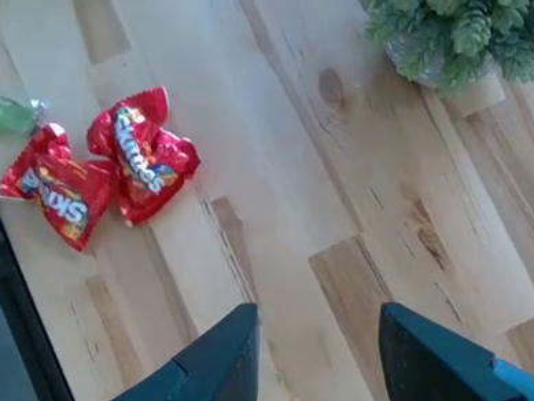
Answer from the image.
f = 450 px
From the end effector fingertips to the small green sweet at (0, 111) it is 30.7 cm.
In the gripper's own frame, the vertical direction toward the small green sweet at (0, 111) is up.
